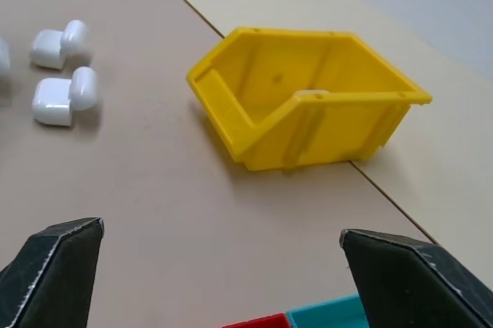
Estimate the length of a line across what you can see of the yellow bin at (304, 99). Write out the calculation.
Real size ≈ 19.1 cm
Edges: (199, 99), (431, 99)
Size in the image = 431 − 199 = 232 px
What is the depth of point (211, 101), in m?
0.323
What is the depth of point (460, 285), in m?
0.063
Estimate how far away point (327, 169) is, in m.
0.345
